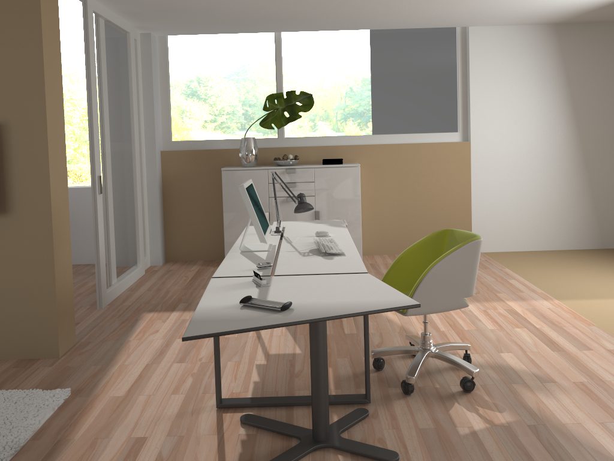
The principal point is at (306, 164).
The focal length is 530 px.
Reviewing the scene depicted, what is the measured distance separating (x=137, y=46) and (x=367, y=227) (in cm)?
330

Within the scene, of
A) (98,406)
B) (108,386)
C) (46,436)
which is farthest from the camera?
(108,386)

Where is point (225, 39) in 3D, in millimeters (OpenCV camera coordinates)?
(-954, -1469, 6198)

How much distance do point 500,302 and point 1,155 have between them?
3872mm

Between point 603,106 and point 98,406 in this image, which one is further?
point 603,106

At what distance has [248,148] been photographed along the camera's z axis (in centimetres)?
582

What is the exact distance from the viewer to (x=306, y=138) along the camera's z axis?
245 inches

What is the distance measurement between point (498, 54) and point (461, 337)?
12.1 ft

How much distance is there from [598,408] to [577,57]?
15.0 ft

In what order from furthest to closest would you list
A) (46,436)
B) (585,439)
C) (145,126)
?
(145,126), (46,436), (585,439)

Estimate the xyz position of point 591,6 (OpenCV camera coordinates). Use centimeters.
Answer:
(286, -159, 530)

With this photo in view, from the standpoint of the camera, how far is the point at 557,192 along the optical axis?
6.19 meters

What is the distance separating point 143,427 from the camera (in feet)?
8.49

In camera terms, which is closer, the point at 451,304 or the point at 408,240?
the point at 451,304

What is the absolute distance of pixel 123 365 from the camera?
3312mm

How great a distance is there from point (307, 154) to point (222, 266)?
131 inches

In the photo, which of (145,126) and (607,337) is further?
(145,126)

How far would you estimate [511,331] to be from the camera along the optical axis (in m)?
3.70

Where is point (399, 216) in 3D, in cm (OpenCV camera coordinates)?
(109, 61, 620)

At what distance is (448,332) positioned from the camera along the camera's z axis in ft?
12.1

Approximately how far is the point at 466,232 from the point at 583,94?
3962 millimetres

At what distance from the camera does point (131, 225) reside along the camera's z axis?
5.34 meters

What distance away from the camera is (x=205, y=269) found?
5.75m
